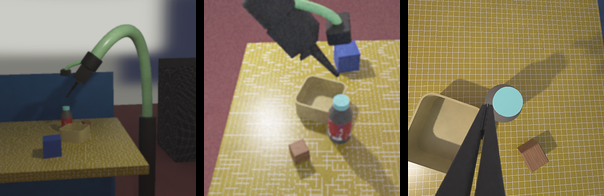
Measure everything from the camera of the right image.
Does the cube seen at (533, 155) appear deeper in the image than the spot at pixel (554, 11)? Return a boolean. False
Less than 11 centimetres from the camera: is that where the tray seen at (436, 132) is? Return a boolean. False
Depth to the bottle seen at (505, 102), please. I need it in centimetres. That's 13.4 centimetres.
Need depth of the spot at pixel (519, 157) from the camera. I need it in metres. That's 0.244 metres.
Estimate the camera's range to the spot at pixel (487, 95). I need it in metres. Roughly 0.163 metres from the viewpoint.
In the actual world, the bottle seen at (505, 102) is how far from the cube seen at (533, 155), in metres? 0.124 metres or so.
